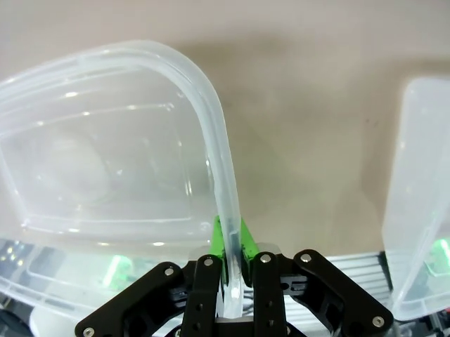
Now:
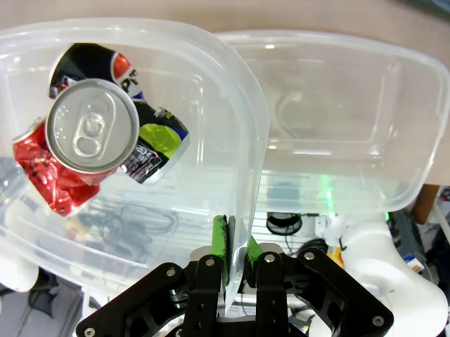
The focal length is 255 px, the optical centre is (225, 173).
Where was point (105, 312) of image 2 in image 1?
on the gripper
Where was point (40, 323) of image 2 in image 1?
out of view
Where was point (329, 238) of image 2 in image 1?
[444, 287]
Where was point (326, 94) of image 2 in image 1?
out of view
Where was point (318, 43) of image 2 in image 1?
out of view
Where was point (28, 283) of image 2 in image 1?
out of view
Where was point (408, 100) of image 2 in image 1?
out of view
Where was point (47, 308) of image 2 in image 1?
out of view
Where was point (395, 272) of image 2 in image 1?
out of view
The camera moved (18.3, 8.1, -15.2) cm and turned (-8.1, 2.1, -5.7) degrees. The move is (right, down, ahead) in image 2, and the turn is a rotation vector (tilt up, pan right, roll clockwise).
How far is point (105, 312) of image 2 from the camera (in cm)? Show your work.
Match in image 1: it moves with the camera, so can't triangulate
Depth ≈ 7.7 cm
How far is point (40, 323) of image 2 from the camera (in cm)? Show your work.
Match in image 1: out of view, so can't triangulate
Depth ≈ 204.3 cm
